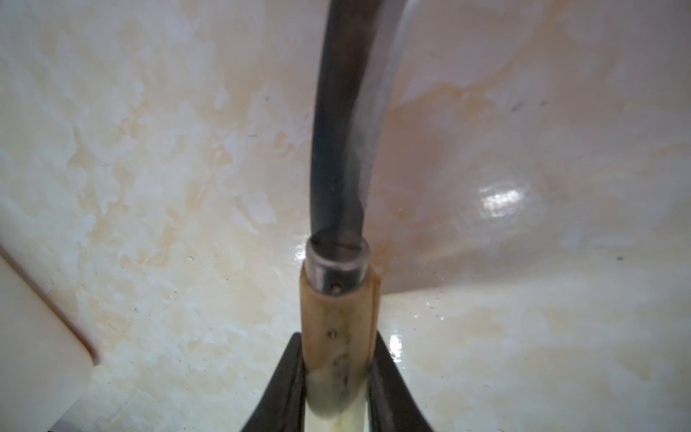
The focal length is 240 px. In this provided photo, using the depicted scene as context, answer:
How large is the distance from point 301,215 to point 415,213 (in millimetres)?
47

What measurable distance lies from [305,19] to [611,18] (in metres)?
0.079

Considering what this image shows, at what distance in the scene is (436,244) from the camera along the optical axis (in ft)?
0.306

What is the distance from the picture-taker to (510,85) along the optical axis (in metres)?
0.068

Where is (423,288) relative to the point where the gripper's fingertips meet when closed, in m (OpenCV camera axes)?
(0.036, -0.019, 0.008)

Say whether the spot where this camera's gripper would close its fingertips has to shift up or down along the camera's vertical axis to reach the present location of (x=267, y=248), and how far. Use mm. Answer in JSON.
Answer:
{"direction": "up", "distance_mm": 33}

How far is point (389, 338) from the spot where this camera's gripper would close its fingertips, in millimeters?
37

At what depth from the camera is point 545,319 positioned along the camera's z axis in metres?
0.093

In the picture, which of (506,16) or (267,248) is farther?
(267,248)

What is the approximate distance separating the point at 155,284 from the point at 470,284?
182mm

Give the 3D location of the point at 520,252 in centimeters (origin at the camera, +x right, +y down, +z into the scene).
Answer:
(6.5, 1.5, 8.6)

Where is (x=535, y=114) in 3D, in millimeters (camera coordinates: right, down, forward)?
(57, -25, 69)

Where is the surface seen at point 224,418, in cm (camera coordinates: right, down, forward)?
(-9.9, 17.2, 21.2)

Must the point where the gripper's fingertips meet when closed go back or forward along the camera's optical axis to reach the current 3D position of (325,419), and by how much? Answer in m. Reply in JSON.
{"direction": "back", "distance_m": 0.026}

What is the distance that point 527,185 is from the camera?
7.7 centimetres

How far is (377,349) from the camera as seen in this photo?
73mm

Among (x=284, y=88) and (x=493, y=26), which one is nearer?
(x=493, y=26)

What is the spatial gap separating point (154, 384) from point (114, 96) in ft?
0.778

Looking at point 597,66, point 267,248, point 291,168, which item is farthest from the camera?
point 267,248

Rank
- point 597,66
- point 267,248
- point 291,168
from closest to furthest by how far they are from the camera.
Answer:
point 597,66 < point 291,168 < point 267,248

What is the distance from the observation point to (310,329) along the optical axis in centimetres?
6.7

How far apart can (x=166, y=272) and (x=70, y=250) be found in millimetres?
84

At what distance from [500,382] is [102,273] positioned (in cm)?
24.8

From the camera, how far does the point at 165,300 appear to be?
0.160 meters

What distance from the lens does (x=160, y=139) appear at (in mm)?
108

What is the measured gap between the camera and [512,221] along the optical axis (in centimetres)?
8.2
